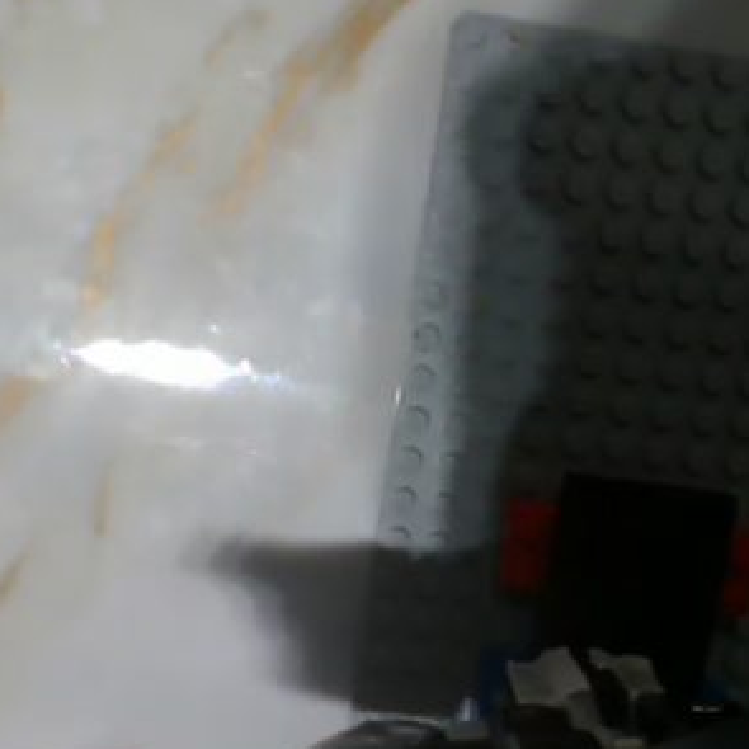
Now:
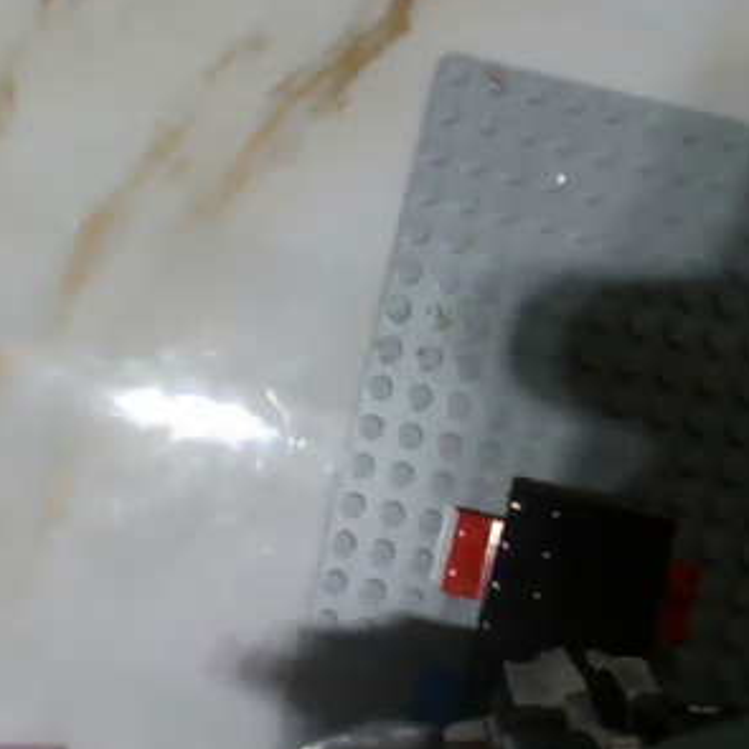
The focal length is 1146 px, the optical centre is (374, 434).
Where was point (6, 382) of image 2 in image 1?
[34, 404]
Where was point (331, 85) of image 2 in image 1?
[343, 59]
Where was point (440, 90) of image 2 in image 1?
[458, 54]
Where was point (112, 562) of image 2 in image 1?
[163, 575]
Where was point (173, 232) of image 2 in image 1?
[191, 233]
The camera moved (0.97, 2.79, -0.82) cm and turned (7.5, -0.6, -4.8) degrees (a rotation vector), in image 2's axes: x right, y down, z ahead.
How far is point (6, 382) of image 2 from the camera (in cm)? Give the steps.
Same point in image 1: (34, 404)
Lens distortion: small
With the camera's turn undone = (34, 404) rotated by (-7.5, 0.6, 4.8) degrees = (43, 526)
Parallax in y = 526 - 382 = 144 px
Pixels from centre = 526 - 434 = 92 px
Depth = (focal length * move down - pixels from centre * move ahead) / parallax = (1146 * 2.79 - 92 * (-0.82)) / 144 = (3197.34 - (-75.44)) / 144 = 3272.78 / 144 = 22.7 cm
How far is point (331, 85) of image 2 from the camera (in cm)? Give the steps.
Same point in image 1: (343, 59)
Lens distortion: small
With the camera's turn undone = (343, 59) rotated by (-7.5, 0.6, 4.8) degrees = (380, 218)
Parallax in y = 218 - 85 = 133 px
Pixels from centre = 218 - 434 = -216 px
Depth = (focal length * move down - pixels from centre * move ahead) / parallax = (1146 * 2.79 - (-216) * (-0.82)) / 133 = (3197.34 - 177.12) / 133 = 3020.22 / 133 = 22.7 cm
